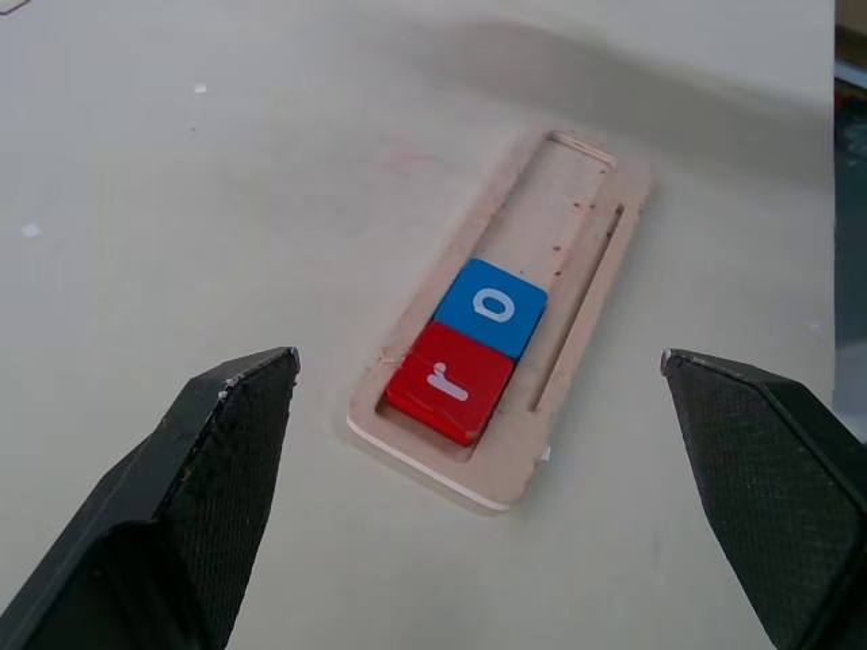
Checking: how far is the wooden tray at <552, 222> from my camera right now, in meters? 0.211
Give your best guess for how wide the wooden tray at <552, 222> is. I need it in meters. 0.058
